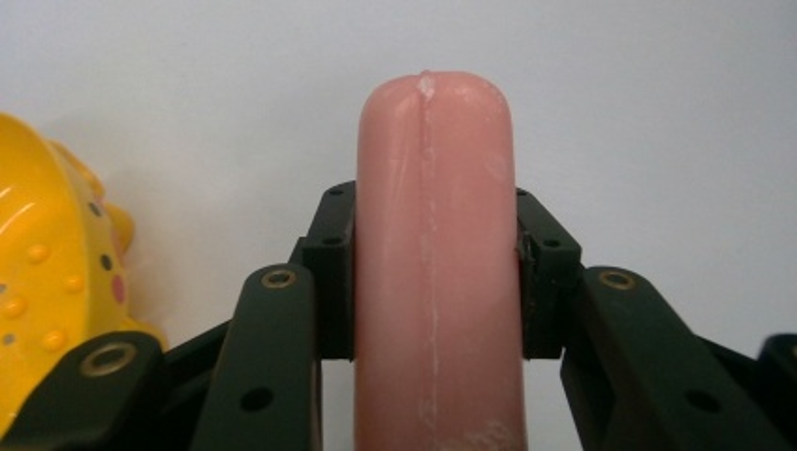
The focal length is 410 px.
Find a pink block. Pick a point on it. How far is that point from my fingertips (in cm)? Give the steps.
Where the fingertips would meet: pixel (416, 208), depth ≈ 10.8 cm
Pink block: pixel (438, 363), depth ≈ 7.5 cm
Ahead = object depth - fingertip depth = 7.5 - 10.8 = -3.3 cm
Right of the fingertips ≈ 0.3 cm
Down from the fingertips ≈ 3.0 cm
Straight-line distance = sqrt(ahead^2 + right^2 + down^2) = sqrt((-3.3)^2 + 0.3^2 + 3.0^2) = 4.5 cm
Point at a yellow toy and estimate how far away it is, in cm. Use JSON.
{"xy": [64, 230], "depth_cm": 15.8}
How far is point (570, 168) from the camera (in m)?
0.209
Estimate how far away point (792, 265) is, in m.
0.195
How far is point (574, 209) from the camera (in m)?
0.201
